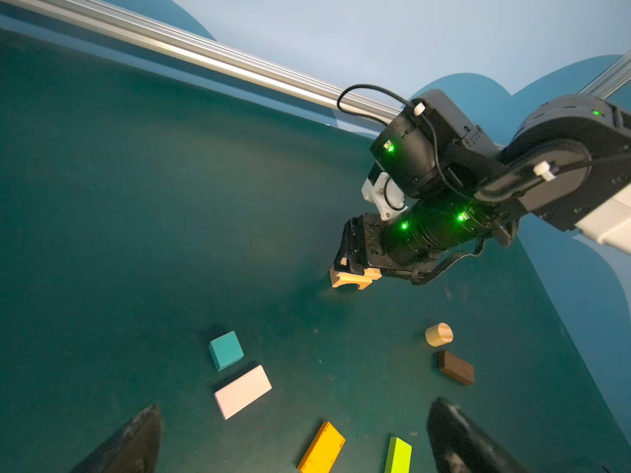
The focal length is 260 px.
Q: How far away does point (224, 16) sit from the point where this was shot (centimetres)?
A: 45.6 centimetres
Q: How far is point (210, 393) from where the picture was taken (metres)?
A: 0.277 metres
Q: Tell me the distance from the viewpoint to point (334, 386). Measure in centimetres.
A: 34.2 centimetres
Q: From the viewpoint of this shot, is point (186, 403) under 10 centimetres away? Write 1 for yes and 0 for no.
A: 0
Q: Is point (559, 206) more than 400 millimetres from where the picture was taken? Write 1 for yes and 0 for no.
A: 0
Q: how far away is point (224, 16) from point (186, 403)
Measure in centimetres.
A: 54.0 centimetres
